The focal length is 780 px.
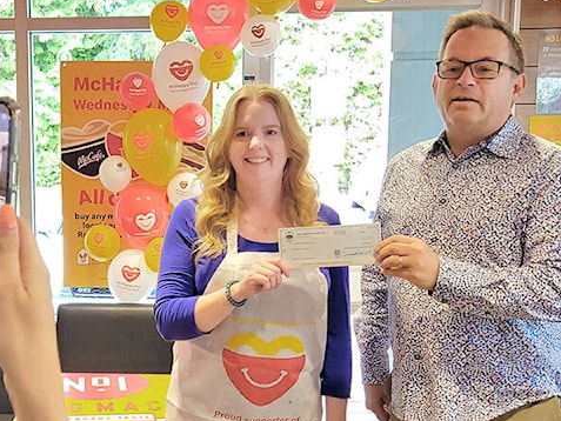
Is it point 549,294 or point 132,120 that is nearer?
point 549,294

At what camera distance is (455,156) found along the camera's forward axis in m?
2.19

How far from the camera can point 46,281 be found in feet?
2.06

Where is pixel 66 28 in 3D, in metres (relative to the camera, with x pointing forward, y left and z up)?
(3.67, 1.02, 0.87)

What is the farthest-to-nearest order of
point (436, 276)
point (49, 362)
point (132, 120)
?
point (132, 120) > point (436, 276) > point (49, 362)

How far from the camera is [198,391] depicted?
1.98 meters

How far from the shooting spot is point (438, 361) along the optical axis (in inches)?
81.9

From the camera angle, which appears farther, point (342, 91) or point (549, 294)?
point (342, 91)

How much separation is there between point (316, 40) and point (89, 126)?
1103 mm

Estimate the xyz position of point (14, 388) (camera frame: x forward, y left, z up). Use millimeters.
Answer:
(597, 212, -143)

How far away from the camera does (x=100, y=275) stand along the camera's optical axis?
12.0 ft

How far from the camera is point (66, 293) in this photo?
373 cm

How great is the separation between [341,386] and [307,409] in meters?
0.15

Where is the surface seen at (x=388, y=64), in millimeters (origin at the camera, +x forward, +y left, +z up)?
(3650, -473, 652)

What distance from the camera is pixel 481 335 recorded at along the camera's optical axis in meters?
2.07

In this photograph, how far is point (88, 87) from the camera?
353 centimetres

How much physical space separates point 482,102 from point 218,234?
76cm

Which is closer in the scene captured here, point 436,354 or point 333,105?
point 436,354

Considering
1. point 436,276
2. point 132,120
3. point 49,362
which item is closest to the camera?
point 49,362

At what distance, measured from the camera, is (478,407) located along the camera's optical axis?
2.05 meters

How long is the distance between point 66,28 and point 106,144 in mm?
617

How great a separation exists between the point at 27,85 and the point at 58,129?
0.87ft

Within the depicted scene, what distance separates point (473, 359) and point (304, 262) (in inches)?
21.0
